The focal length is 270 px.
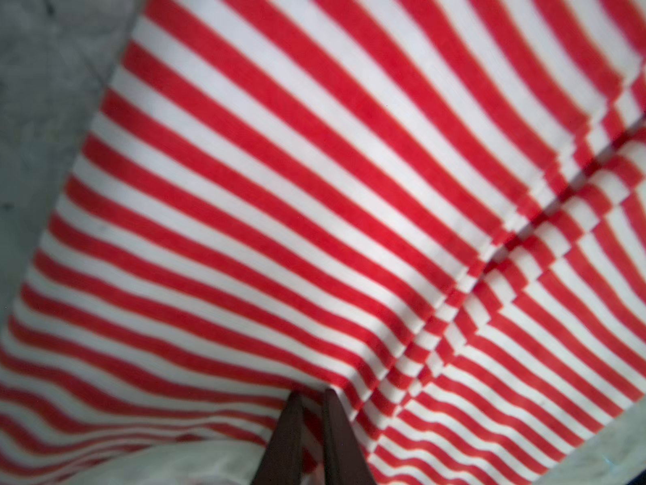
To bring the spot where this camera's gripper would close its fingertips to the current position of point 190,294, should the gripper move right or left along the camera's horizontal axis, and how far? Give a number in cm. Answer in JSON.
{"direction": "left", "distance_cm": 3.3}

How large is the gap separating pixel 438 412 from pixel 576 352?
0.179 ft

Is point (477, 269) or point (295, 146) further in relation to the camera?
point (477, 269)

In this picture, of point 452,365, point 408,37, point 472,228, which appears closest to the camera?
point 408,37

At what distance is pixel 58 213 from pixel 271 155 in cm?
5.0

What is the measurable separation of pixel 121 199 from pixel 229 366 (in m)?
0.053

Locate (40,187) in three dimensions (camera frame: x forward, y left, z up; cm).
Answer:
(6.0, 6.5, 1.2)

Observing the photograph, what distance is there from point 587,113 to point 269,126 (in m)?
0.078

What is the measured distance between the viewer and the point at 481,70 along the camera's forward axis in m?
0.062

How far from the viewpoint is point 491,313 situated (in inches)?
3.55

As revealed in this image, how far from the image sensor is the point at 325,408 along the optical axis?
0.082 m

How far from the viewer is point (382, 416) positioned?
0.314ft

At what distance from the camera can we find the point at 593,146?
0.074m

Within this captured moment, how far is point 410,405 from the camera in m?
0.105

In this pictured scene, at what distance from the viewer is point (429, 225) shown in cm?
7.6

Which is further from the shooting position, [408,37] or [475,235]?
[475,235]

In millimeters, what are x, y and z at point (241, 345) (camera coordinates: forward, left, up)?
(80, 24, -29)

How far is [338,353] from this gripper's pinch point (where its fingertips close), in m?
0.022

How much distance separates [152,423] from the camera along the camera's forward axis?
0.277 feet

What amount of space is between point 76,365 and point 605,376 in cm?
18.2

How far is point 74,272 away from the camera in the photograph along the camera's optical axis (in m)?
0.064

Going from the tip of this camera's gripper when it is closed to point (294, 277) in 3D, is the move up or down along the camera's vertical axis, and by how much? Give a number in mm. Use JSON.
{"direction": "up", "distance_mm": 42}

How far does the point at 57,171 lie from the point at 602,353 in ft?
0.588

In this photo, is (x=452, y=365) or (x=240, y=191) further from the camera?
(x=452, y=365)

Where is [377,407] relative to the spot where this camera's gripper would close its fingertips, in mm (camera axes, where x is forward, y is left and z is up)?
(1, -22, -3)

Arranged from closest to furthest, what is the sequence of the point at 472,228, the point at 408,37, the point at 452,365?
the point at 408,37 < the point at 472,228 < the point at 452,365

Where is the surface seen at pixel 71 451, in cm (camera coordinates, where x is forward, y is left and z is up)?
(7.9, 7.7, -6.0)
